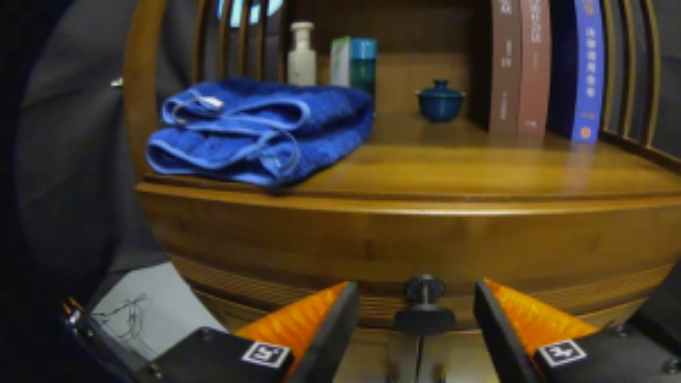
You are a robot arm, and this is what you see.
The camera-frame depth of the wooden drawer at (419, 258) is 14.7 centimeters.
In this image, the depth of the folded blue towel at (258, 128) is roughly 18.4 centimeters.
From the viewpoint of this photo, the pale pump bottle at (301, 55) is 36.3 centimeters away.
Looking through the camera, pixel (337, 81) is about 38.4 centimeters away.
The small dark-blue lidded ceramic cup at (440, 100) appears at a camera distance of 32.6 centimeters.
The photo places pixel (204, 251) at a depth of 19.9 centimeters.
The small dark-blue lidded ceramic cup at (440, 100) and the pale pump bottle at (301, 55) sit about 22.0 centimeters from each other.
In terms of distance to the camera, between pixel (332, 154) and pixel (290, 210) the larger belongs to pixel (332, 154).
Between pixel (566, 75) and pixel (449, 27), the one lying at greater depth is pixel (449, 27).
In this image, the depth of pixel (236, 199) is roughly 17.1 centimeters.
